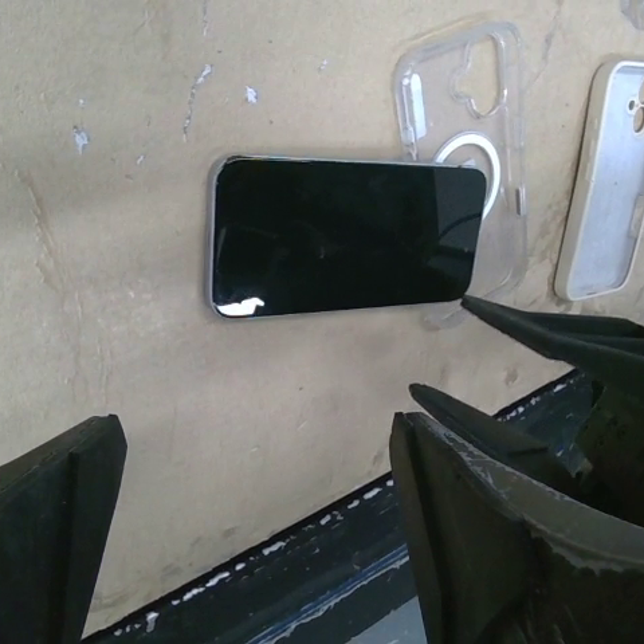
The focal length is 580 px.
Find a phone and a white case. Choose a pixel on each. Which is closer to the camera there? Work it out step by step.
Phone: at (341, 235), depth ≈ 26.8 cm
White case: at (621, 146), depth ≈ 37.4 cm
Depths: 26.8 < 37.4
Closer to the camera: phone
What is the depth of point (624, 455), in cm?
22.7
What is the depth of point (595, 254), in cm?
40.0
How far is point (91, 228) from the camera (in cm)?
21.7
